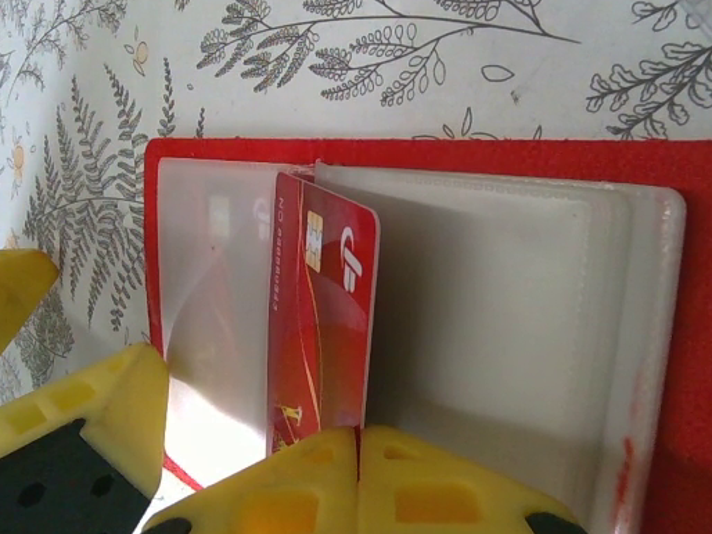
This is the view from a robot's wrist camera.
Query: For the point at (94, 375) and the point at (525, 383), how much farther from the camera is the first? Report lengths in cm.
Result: 6.0
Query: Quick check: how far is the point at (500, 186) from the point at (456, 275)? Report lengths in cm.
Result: 1.8
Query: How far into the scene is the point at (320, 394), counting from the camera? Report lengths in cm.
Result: 10.9
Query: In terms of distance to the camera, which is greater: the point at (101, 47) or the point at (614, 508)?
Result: point at (101, 47)
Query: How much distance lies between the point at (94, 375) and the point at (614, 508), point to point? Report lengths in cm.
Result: 13.1
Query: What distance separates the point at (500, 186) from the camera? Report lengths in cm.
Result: 9.0
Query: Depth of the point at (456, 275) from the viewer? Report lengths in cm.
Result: 9.8
